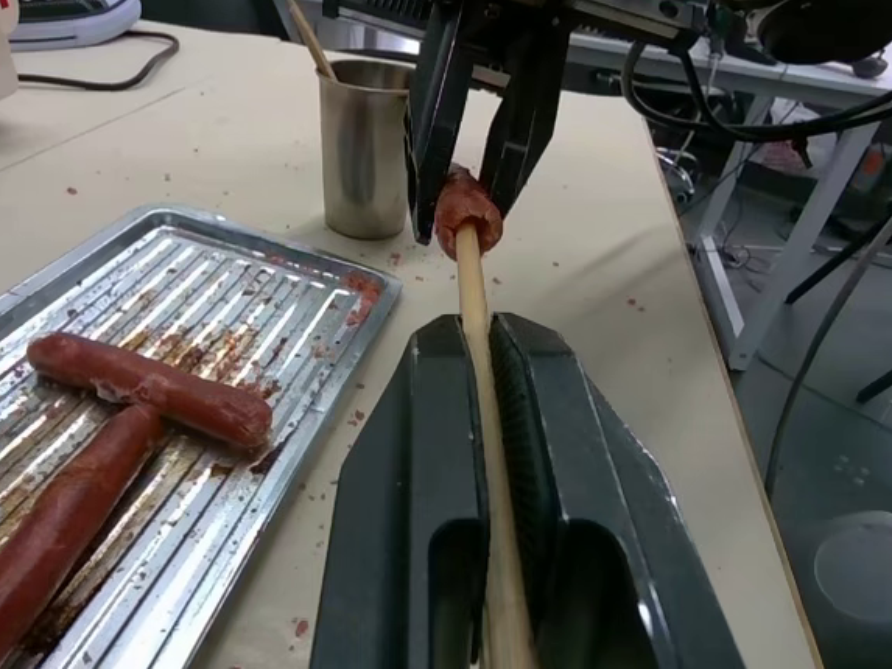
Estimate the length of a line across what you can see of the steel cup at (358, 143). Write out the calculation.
True span ~ 10.0 cm
Opposite edges: (356, 238), (360, 61)
Span in the image = sqrt((360 - 356)**2 + (238 - 61)**2) = 177 px
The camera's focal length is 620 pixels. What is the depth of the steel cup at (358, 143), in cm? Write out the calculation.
Depth = focal length * true span / span in the image = 620 * 10.0 / 177 = 35.0 cm
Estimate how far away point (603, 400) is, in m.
0.073
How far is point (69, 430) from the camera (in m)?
0.213
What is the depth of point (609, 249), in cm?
37.9
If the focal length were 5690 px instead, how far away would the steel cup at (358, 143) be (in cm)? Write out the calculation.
Depth = focal length * true span / span in the image = 5690 * 10.0 / 177 = 321.5 cm
